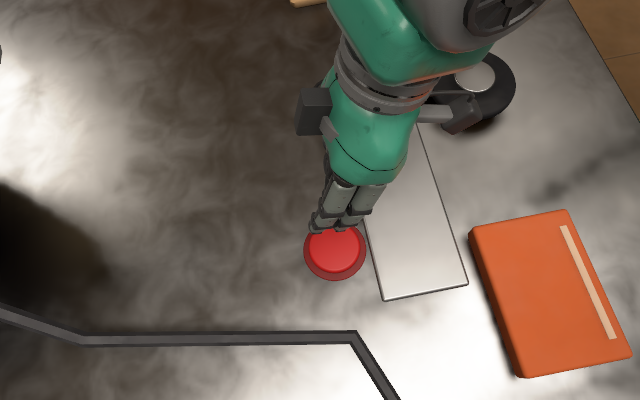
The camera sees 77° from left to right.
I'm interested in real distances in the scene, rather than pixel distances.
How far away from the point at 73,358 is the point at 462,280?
0.44 m

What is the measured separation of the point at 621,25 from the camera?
5.271 feet

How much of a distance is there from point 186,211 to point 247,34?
293 mm

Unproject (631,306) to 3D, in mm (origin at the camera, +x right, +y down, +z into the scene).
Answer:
(335, 115, 434)

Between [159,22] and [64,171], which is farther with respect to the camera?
[159,22]

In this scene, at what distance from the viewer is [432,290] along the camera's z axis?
44.7cm

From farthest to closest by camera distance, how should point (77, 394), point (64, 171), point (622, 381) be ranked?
point (64, 171), point (77, 394), point (622, 381)

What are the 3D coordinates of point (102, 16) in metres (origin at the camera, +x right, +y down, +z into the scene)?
(-0.350, -0.296, 0.651)

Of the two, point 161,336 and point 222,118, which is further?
point 222,118

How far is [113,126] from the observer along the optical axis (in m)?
0.57

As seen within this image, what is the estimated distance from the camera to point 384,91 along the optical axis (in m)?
0.21

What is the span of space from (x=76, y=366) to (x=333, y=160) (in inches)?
15.61

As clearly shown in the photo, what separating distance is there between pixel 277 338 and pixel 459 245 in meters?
0.23

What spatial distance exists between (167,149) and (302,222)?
215 millimetres

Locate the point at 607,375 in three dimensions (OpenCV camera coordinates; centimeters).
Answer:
(29.3, 17.9, 41.1)

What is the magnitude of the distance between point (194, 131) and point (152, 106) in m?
0.08

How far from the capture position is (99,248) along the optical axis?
499mm

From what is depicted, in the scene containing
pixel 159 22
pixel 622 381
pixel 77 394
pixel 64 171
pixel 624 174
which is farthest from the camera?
pixel 159 22

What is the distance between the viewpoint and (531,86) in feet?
1.80

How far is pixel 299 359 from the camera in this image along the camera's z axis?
17.15 inches

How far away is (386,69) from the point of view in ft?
0.59

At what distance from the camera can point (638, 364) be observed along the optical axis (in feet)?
1.35

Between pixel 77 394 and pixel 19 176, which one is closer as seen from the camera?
pixel 77 394
